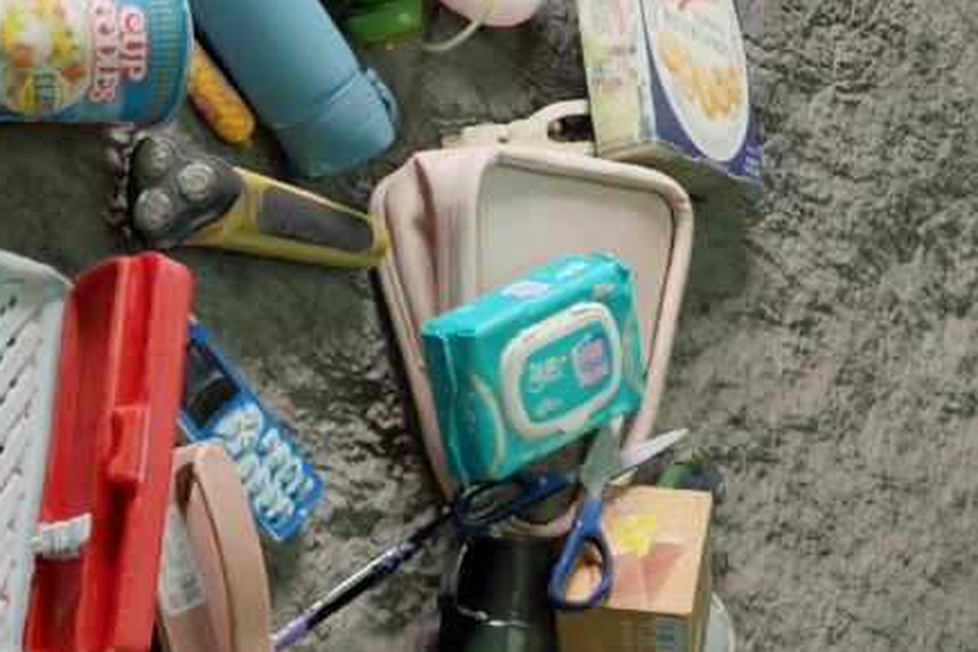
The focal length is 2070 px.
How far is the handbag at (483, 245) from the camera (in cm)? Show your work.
Edges: (450, 148), (450, 492)
Actual size ~ 20.1 cm
Size in pixels = 492 - 148 = 344 px
Distance = focal length * actual size / size in pixels = 2070 * 20.1 / 344 = 121.0 cm
